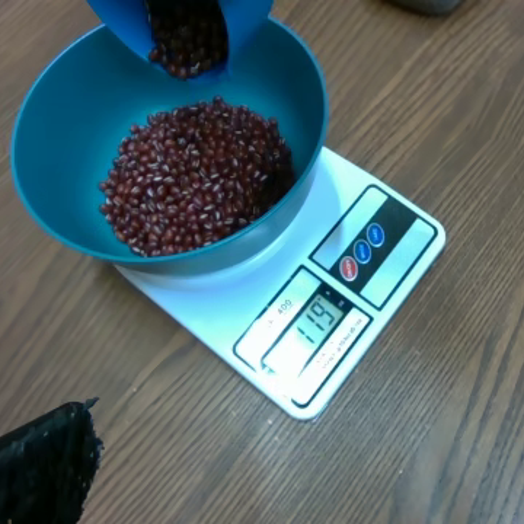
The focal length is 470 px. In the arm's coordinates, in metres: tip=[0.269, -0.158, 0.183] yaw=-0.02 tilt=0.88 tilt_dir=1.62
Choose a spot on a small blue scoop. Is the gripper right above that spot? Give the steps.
Small blue scoop: pixel (182, 29)
Spot straight below the gripper: (349, 459)
Gap right in the image ~ -0.066 m
Gap up in the image ~ 0.166 m
Image right, in the arm's axes = (cos(yaw), sin(yaw)) = (cos(-0.02), sin(-0.02)) = (1.000, -0.020)
Image up, in the arm's axes = (-sin(yaw), cos(yaw)) = (0.020, 1.000)
Move = gap right * image right + gap up * image up = -0.066 * (1.000, -0.020) + 0.166 * (0.020, 1.000) = (-0.063, 0.167) m
New position = tip + move = (0.269, -0.158) + (-0.063, 0.167) = (0.206, 0.009) m
Distance to move = sqrt((-0.063)**2 + 0.167**2) = 0.178 m
Lined up (within 0.02 m)? 0.178 >= 0.02, so no
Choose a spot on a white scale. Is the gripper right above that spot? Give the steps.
White scale: pixel (368, 249)
Spot straight below the gripper: (349, 459)
Gap right in the image ~ 0.014 m
Gap up in the image ~ 0.123 m
Image right, in the arm's axes = (cos(yaw), sin(yaw)) = (cos(-0.02), sin(-0.02)) = (1.000, -0.020)
Image up, in the arm's axes = (-sin(yaw), cos(yaw)) = (0.020, 1.000)
Move = gap right * image right + gap up * image up = 0.014 * (1.000, -0.020) + 0.123 * (0.020, 1.000) = (0.016, 0.123) m
New position = tip + move = (0.269, -0.158) + (0.016, 0.123) = (0.285, -0.035) m
Distance to move = sqrt(0.016**2 + 0.123**2) = 0.124 m
Lined up (within 0.02 m)? 0.124 >= 0.02, so no
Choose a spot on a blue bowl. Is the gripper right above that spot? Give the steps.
Blue bowl: pixel (51, 146)
Spot straight below the gripper: (349, 459)
Gap right in the image ~ -0.165 m
Gap up in the image ~ 0.160 m
Image right, in the arm's axes = (cos(yaw), sin(yaw)) = (cos(-0.02), sin(-0.02)) = (1.000, -0.020)
Image up, in the arm's axes = (-sin(yaw), cos(yaw)) = (0.020, 1.000)
Move = gap right * image right + gap up * image up = -0.165 * (1.000, -0.020) + 0.160 * (0.020, 1.000) = (-0.162, 0.163) m
New position = tip + move = (0.269, -0.158) + (-0.162, 0.163) = (0.107, 0.005) m
Distance to move = sqrt((-0.162)**2 + 0.163**2) = 0.230 m
Lined up (within 0.02 m)? 0.230 >= 0.02, so no
